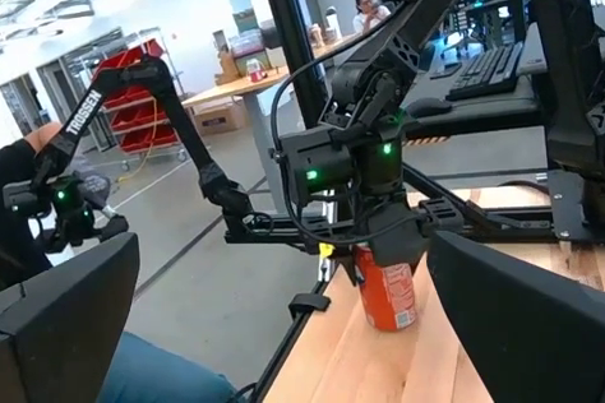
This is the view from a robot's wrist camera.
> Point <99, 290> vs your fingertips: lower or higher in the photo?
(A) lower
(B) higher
(A)
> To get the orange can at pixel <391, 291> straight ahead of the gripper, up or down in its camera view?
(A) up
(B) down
(B)
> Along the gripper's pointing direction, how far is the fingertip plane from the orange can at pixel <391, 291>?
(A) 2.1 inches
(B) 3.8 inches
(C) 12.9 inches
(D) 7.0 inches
(C)
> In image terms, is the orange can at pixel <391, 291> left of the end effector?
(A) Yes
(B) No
(B)
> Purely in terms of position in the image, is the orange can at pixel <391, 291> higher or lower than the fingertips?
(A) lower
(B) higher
(A)
